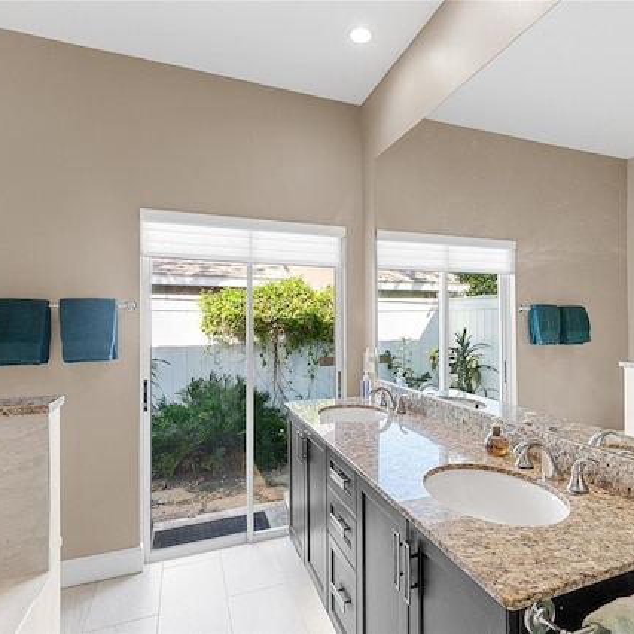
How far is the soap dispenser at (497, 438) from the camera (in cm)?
172.4
